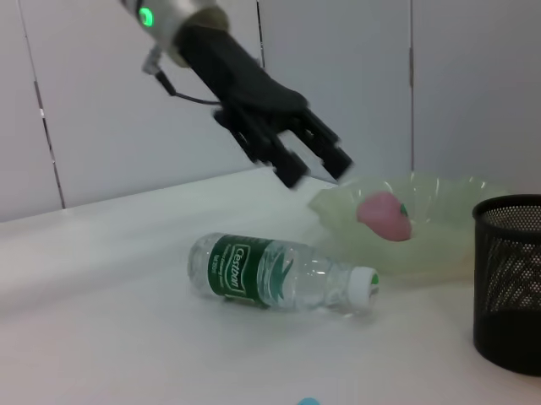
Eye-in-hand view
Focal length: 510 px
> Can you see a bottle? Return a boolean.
True
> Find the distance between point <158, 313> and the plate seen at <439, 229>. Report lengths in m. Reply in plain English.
~0.343 metres
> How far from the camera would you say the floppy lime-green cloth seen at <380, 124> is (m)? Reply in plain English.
I can't answer that: there isn't a floppy lime-green cloth in the photo.
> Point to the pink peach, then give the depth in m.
<385, 215>, 0.568 metres
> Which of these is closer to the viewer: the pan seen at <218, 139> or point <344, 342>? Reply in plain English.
I can't answer that: there isn't a pan in the photo.
